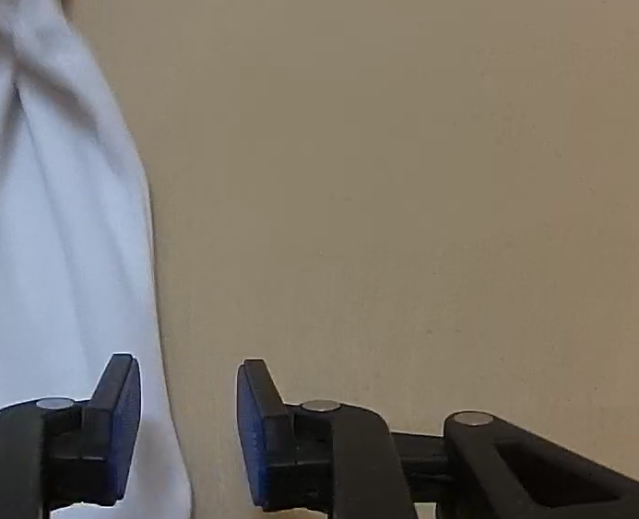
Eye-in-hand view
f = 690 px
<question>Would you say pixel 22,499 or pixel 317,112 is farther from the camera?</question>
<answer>Of pixel 22,499 and pixel 317,112, the one with the larger depth is pixel 317,112.</answer>
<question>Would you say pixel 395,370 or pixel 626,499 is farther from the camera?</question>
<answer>Of pixel 395,370 and pixel 626,499, the one with the larger depth is pixel 395,370.</answer>
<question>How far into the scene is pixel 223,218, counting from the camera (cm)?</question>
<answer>The image puts pixel 223,218 at a depth of 23.7 centimeters.</answer>
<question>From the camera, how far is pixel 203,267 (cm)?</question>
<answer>Looking through the camera, pixel 203,267 is about 22.6 centimeters away.</answer>
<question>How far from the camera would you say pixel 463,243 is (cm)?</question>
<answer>The estimated depth of pixel 463,243 from the camera is 23.8 centimeters.</answer>
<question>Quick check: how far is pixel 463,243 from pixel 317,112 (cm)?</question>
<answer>Between pixel 463,243 and pixel 317,112, the distance is 7.6 centimeters.</answer>
